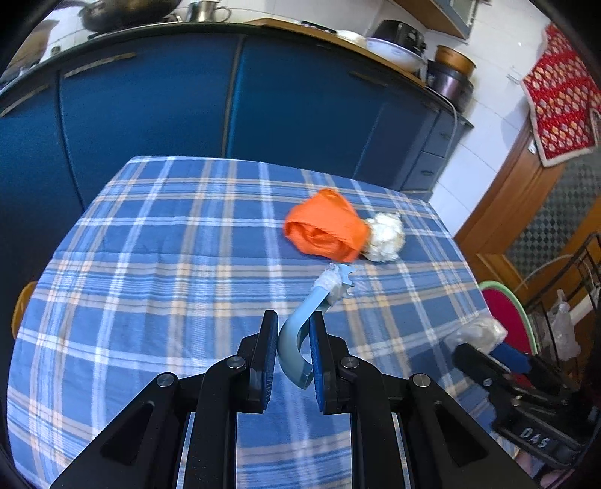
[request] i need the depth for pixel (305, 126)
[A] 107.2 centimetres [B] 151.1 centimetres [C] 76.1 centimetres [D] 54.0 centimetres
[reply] D
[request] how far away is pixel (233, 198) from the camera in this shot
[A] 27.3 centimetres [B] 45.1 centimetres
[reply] A
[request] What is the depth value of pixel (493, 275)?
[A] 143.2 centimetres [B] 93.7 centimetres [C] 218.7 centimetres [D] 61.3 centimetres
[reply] B
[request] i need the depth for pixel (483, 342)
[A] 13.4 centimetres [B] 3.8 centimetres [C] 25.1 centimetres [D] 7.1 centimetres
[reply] A
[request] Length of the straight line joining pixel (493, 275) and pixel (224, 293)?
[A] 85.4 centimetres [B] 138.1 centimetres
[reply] B
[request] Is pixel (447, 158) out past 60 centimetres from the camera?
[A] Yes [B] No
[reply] A
